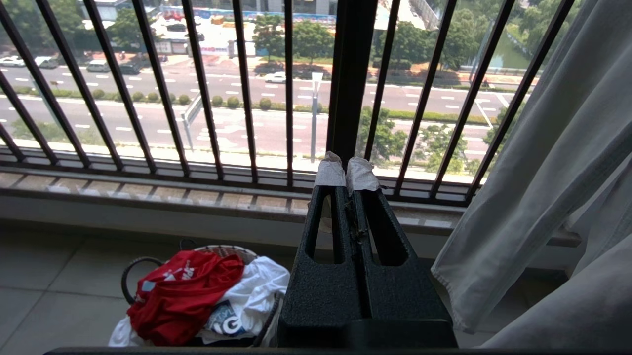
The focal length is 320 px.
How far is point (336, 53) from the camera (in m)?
0.842
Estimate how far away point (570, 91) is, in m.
0.460
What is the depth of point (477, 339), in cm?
106.6
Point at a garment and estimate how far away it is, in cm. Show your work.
Position in the image: (180, 290)
Opposite edges: (155, 269), (210, 313)
Apparent size = √((210 − 155)² + (313 − 269)²) = 70 px
Real size ≈ 17.3 cm
Distance from the camera = focal length × real size / apparent size = 320 × 17.3 / 70 = 79.1 cm
